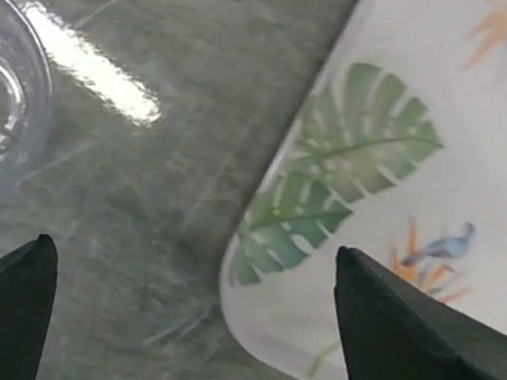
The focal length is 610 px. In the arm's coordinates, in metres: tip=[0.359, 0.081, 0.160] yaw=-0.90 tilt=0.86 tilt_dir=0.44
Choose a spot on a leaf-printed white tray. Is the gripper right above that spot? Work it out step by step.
Leaf-printed white tray: pixel (504, 131)
Where the gripper would land: (131, 206)
Error right in the picture ~ 0.199 m
Error up in the picture ~ 0.039 m
Picture right, in the arm's axes = (cos(yaw), sin(yaw)) = (cos(-0.90), sin(-0.90)) = (0.622, -0.783)
Picture up, in the arm's axes = (-sin(yaw), cos(yaw)) = (0.783, 0.622)
Move = error right * picture right + error up * picture up = 0.199 * (0.622, -0.783) + 0.039 * (0.783, 0.622) = (0.154, -0.132) m
Goal = tip + move = (0.359, 0.081) + (0.154, -0.132) = (0.513, -0.051) m
Distance to move = sqrt(0.154**2 + (-0.132)**2) = 0.203 m
Lined up (within 0.02 m)? 0.203 >= 0.02, so no
